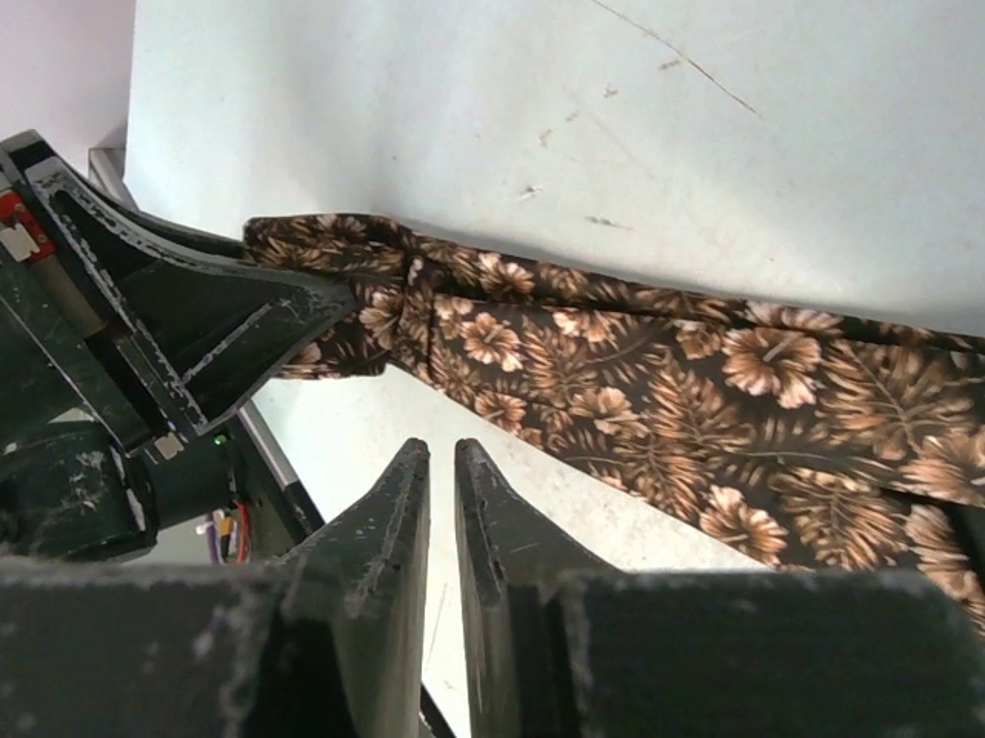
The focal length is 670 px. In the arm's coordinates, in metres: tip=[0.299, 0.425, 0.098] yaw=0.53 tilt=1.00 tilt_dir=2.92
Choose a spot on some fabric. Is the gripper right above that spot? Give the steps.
Fabric: pixel (805, 426)
Where the gripper would land: (637, 381)
Gap right in the picture ≈ 0.049 m
Gap up in the picture ≈ -0.002 m
Picture right, in the arm's axes = (cos(yaw), sin(yaw)) = (cos(0.53), sin(0.53)) = (0.863, 0.506)
Picture up, in the arm's axes = (-sin(yaw), cos(yaw)) = (-0.506, 0.863)
Move = gap right * picture right + gap up * picture up = 0.049 * (0.863, 0.506) + (-0.002) * (-0.506, 0.863) = (0.043, 0.023) m
New position = tip + move = (0.299, 0.425) + (0.043, 0.023) = (0.342, 0.448) m
Distance to move = sqrt(0.043^2 + 0.023^2) = 0.049 m
Lined up (within 0.02 m)? 0.049 >= 0.02, so no
